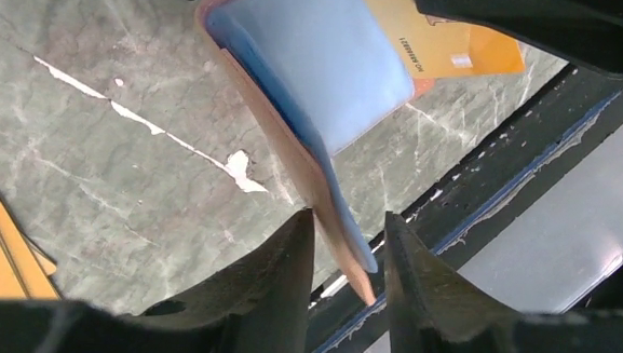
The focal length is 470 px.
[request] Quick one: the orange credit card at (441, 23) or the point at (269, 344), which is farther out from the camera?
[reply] orange credit card at (441, 23)
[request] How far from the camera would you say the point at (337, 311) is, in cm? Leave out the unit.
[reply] 35.8
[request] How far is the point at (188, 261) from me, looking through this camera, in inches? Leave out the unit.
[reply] 9.9
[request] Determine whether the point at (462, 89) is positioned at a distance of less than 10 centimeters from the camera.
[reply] no
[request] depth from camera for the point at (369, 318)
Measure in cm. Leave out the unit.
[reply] 38.4
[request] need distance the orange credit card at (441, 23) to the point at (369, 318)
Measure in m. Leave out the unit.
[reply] 0.271
